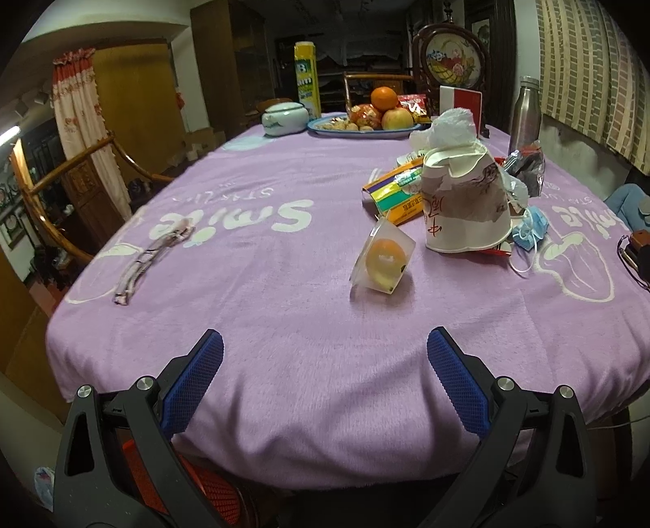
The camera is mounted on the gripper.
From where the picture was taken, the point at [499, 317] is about 14 centimeters away.
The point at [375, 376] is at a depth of 13 centimeters.
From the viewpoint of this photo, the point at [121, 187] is 135 centimeters away.
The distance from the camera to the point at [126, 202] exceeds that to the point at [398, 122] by 89 centimeters.
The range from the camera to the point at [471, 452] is 9 centimeters.
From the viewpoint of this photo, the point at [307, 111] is 64 centimeters away.
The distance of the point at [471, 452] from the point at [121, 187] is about 215 centimeters.
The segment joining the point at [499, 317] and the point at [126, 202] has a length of 213 centimeters.
